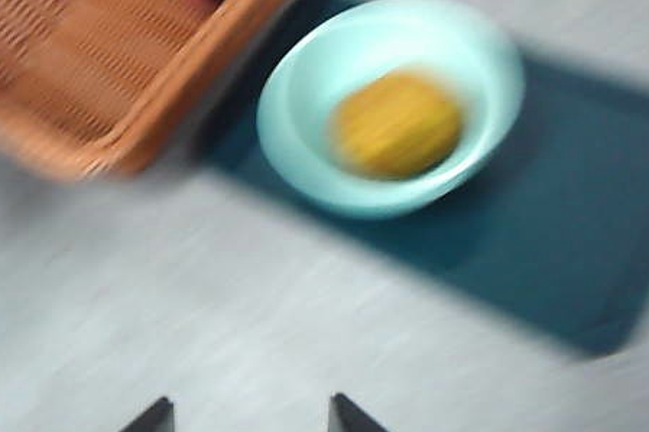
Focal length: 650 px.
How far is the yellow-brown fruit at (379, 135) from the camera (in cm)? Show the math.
Real size ≈ 7.0 cm
Opposite edges: (338, 158), (455, 95)
Size in pixels = sqrt((455 - 338)^2 + (158 - 95)^2) = 133 px
Depth = focal length * real size / size in pixels = 650 * 7.0 / 133 = 34.2 cm
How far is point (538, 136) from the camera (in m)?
0.369
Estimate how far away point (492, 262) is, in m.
0.345
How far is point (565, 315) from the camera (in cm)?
32.4
